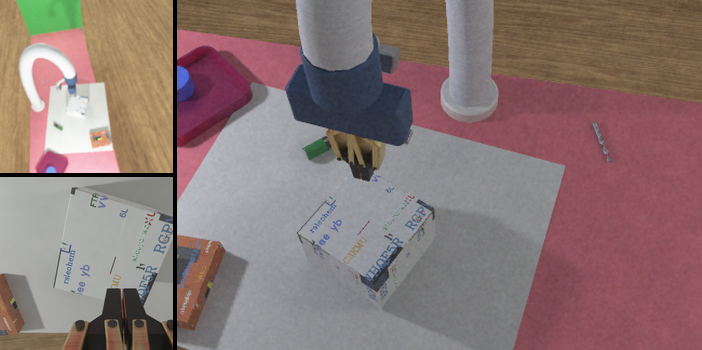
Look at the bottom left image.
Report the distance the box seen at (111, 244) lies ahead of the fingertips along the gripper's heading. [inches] 4.0 in
